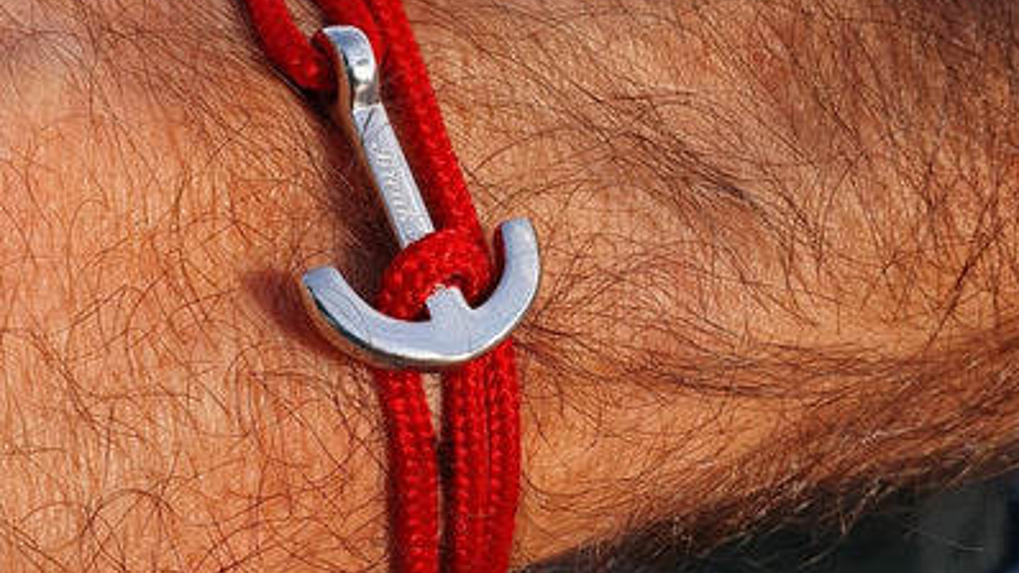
[request] Before I do anything, I need to know how wide the silver anchor clasp at pixel (408,226) is. Measure in cm.
[reply] The span of the silver anchor clasp at pixel (408,226) from edge to edge is 1.9 centimeters.
[request] wondering how long the silver anchor clasp at pixel (408,226) is
Measure in cm.
[reply] Tip to tip, the silver anchor clasp at pixel (408,226) measures about 2.9 centimeters.
[request] What gripper opening do I need for the anchor shank, in cm?
[reply] The physical width of the anchor shank comes out to 0.4 centimeters.
[request] Estimate, in the real 3D scene, the distance from the silver anchor clasp at pixel (408,226) to the anchor shank at pixel (375,134). Measure in cm.
[reply] A string stretched from the silver anchor clasp at pixel (408,226) to the anchor shank at pixel (375,134) would measure 0.9 centimeters.
